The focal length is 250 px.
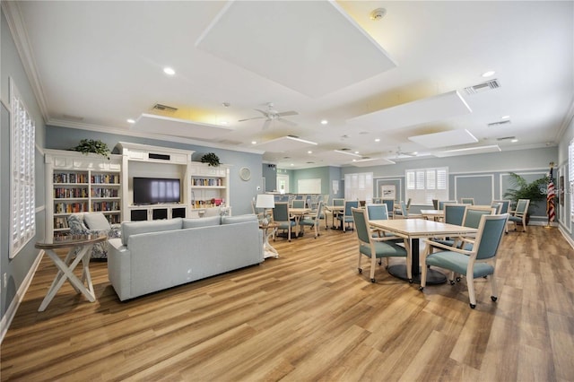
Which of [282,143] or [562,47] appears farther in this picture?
[282,143]

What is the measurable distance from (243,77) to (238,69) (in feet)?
0.75

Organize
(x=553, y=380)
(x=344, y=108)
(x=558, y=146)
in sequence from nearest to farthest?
1. (x=553, y=380)
2. (x=344, y=108)
3. (x=558, y=146)

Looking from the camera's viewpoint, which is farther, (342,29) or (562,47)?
(562,47)

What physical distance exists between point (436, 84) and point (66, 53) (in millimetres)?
4761

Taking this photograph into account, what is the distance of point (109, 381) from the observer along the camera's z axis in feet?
5.27

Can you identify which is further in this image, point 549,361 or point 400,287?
point 400,287

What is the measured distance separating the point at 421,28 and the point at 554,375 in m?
2.90

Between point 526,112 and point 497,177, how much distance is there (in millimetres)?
5089

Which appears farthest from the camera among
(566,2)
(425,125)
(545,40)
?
(425,125)

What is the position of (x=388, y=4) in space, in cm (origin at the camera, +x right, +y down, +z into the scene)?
(86, -157, 211)

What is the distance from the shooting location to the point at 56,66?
3164mm

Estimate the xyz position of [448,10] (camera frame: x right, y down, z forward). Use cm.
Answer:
(139, -155, 214)

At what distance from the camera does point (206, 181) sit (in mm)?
7582

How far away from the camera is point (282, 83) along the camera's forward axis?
300 centimetres

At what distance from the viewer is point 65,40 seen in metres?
2.62

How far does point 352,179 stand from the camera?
1348 centimetres

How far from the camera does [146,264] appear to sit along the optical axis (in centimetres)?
285

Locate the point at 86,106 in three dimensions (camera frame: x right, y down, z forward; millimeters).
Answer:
(-3665, -1550, 4574)

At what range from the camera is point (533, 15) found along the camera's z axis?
2.20m

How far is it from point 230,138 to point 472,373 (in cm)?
671

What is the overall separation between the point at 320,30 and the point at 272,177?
10746mm

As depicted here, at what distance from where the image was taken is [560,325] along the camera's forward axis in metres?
2.24
